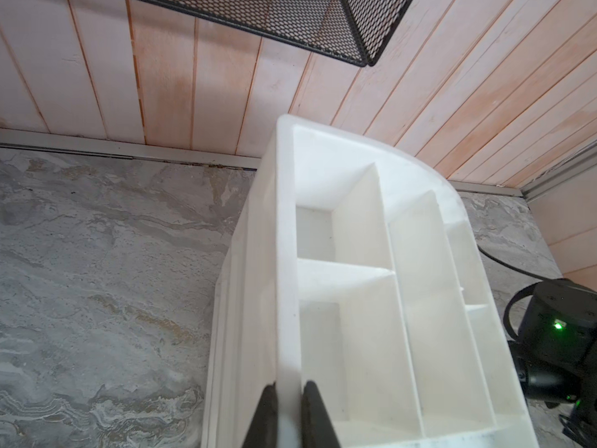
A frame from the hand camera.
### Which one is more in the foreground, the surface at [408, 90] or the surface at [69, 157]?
surface at [69, 157]

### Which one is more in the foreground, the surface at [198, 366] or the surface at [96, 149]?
surface at [198, 366]

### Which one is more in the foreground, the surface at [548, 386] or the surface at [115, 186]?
surface at [548, 386]

